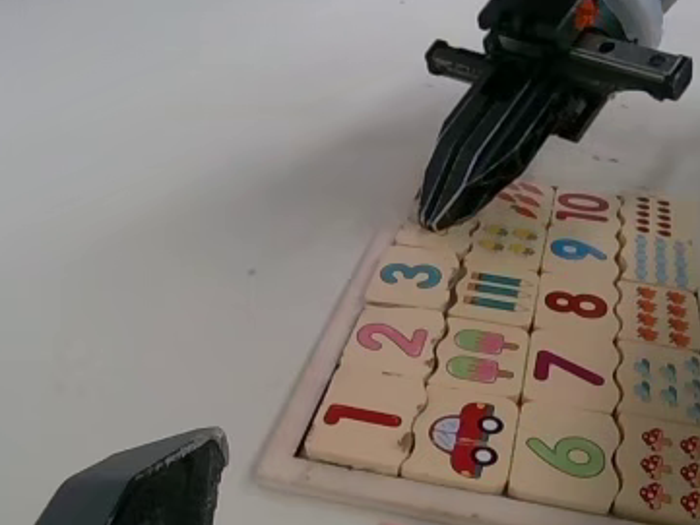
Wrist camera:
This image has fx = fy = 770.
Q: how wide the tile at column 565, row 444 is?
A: About 26 mm.
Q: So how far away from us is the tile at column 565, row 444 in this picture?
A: About 211 mm.
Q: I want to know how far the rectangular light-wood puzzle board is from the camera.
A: About 234 mm.
